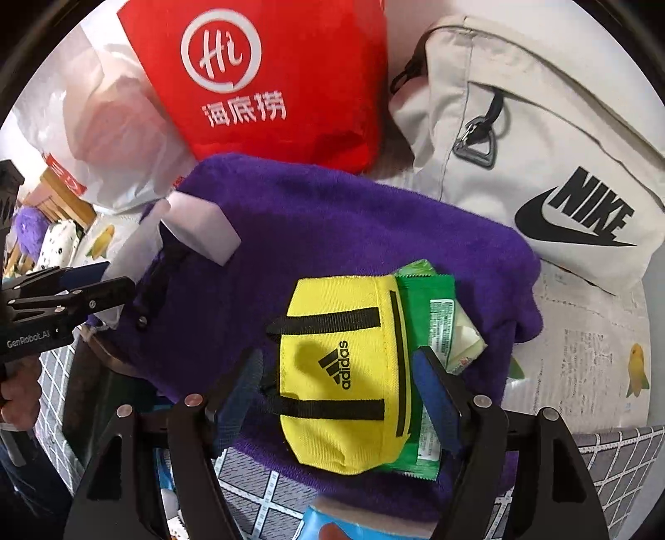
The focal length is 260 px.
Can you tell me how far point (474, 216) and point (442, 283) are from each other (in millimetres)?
73

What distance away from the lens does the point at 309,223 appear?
0.219 meters

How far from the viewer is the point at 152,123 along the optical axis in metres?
0.211

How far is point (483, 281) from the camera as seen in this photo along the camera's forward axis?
162 mm

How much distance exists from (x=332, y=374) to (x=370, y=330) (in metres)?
0.031

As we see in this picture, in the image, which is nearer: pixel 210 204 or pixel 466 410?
pixel 466 410

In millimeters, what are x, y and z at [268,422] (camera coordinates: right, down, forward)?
(-45, 90, 144)

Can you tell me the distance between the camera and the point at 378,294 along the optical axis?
0.135 m

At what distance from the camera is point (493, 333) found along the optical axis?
137mm

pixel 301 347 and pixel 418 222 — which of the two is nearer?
pixel 301 347

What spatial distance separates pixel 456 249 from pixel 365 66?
0.512 ft

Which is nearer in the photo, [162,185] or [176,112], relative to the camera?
[176,112]

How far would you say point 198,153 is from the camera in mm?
253

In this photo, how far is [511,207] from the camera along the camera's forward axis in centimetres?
15.6

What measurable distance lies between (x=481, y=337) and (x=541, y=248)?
0.107 meters

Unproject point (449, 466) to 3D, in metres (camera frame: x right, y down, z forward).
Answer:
(0.064, 0.105, 0.108)

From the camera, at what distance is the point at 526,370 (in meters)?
0.148
